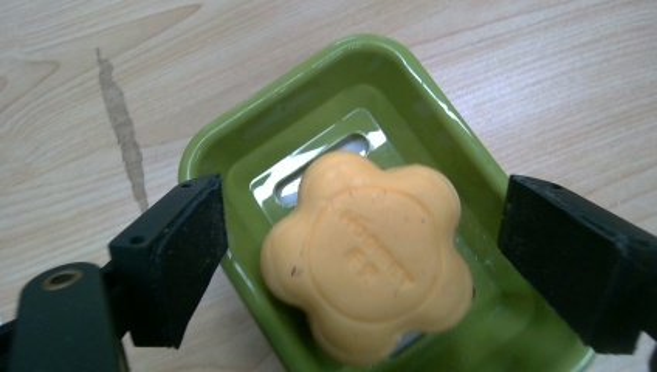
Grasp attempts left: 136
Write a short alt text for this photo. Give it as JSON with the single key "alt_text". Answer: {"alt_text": "An orange flower-shaped soap in a green dish on a wooden surface, with black gripper fingers on either side"}
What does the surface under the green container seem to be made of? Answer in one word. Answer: Wood
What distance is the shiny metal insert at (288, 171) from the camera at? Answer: Around 13.7 cm.
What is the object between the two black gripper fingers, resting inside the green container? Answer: A flower-shaped bar of soap
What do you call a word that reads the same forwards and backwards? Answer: A palindrome
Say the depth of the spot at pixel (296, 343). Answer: Around 10.8 cm.
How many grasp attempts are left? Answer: 136 grasp attempts
